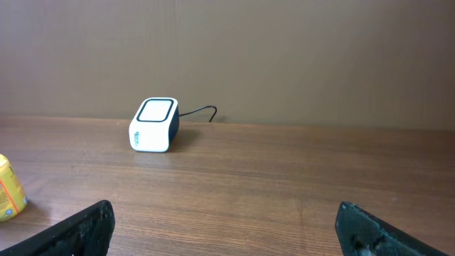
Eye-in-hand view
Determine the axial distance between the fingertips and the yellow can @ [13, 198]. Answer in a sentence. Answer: The forward distance from the fingertips along the gripper's pointing direction to the yellow can @ [13, 198] is 19.0 centimeters.
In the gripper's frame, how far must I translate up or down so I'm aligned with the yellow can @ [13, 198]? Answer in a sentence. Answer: The up/down offset of the yellow can @ [13, 198] from the tool axis, in the gripper's own frame, is 16.6 centimeters down.
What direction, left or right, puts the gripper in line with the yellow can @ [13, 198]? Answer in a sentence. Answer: From the hand's current position, the yellow can @ [13, 198] is to the left.
